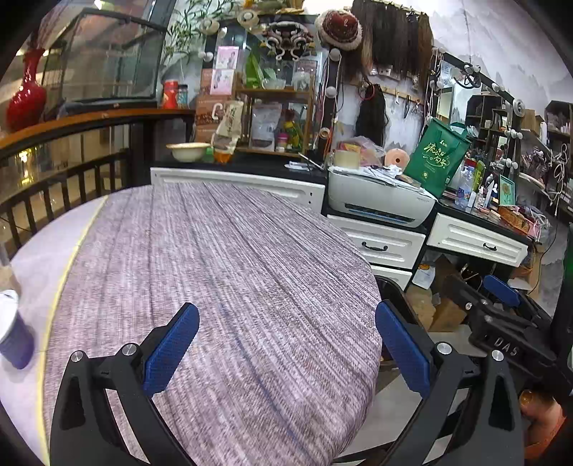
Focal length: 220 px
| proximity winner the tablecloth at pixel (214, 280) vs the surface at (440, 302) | The tablecloth at pixel (214, 280). |
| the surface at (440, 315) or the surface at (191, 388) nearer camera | The surface at (191, 388). |
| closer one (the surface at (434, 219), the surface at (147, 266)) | The surface at (147, 266). |
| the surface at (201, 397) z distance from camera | 14.0 centimeters. |
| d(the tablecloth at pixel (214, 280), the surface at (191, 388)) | 15.4 centimeters. |
